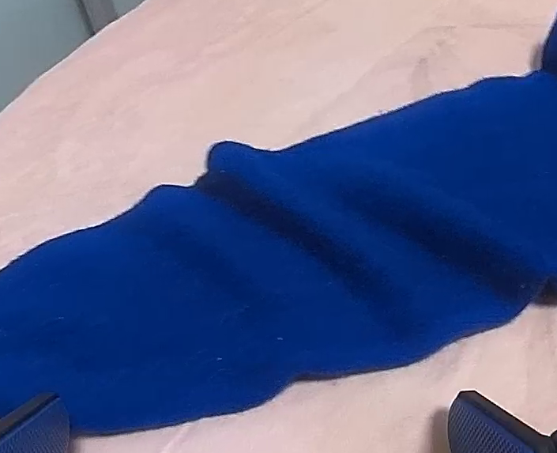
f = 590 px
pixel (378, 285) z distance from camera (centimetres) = 18.2
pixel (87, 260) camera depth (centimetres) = 20.7
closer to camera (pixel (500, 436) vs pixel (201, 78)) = pixel (500, 436)
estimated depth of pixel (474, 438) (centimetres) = 11.8
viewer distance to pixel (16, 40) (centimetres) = 76.2
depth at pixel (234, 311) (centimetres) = 18.3
